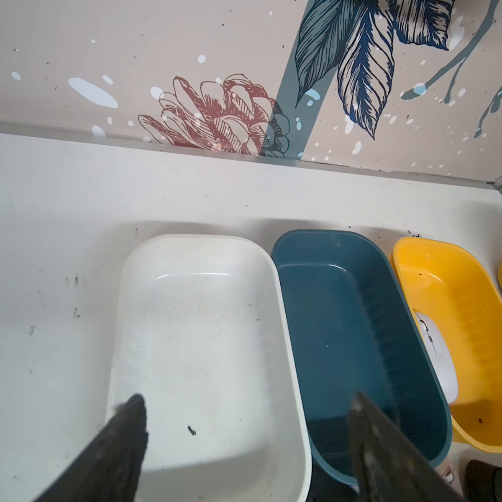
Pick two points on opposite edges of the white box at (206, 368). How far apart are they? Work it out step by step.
Actual span ~ 16.1 cm
Edge pixels: (111, 368), (294, 368)
Span in pixels = 294 - 111 = 183 px
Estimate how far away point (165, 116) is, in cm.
46.4
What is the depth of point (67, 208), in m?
0.37
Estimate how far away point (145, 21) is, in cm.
36.2
